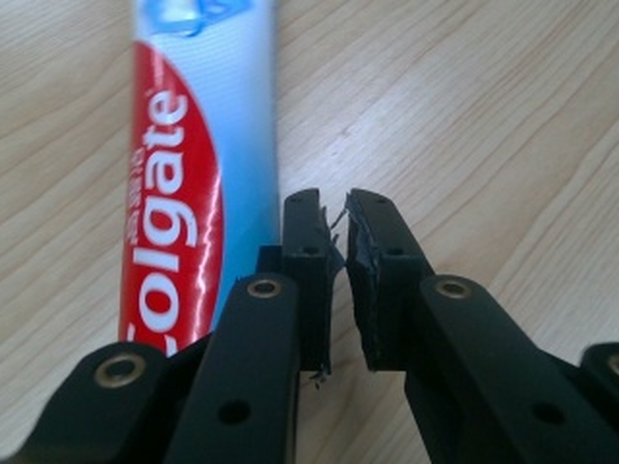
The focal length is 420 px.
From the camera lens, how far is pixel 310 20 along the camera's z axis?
157 mm

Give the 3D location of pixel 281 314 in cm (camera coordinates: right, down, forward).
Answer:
(-0.5, 1.3, 6.9)

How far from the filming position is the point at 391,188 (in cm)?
13.7

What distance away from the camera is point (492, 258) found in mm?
132

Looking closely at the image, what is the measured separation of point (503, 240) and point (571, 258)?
0.89 inches

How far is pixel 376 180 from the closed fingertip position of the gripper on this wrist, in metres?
0.035

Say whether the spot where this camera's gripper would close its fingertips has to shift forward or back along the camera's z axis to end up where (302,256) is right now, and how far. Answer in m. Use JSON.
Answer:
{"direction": "back", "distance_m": 0.030}

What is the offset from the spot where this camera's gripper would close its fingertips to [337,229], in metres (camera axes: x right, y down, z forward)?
(-0.001, -0.003, 0.009)

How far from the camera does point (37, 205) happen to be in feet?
0.414

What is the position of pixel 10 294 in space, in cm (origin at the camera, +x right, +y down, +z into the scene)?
(-8.4, 1.8, 11.7)

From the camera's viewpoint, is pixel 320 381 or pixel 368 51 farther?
pixel 368 51

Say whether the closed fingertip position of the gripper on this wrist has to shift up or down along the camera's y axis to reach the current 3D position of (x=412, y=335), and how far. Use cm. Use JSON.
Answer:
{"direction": "down", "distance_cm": 1.8}

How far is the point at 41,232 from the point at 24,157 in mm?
27

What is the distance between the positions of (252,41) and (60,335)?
0.318 feet

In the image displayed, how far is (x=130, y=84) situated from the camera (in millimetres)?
142

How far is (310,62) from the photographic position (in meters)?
0.151

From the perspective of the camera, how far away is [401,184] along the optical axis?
0.452 feet

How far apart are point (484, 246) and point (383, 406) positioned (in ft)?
0.193

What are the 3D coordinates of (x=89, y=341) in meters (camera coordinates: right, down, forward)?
(-0.061, 0.030, 0.115)

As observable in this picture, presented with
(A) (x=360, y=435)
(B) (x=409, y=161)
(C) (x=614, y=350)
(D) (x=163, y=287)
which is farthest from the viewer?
(B) (x=409, y=161)

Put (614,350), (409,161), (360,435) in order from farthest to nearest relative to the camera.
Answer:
1. (409,161)
2. (360,435)
3. (614,350)

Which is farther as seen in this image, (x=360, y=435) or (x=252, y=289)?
(x=360, y=435)

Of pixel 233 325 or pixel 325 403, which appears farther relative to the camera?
pixel 325 403

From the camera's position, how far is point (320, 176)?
0.136m

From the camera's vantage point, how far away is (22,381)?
0.362 feet

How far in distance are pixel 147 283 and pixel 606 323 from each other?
133 mm

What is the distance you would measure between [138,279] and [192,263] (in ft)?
0.042
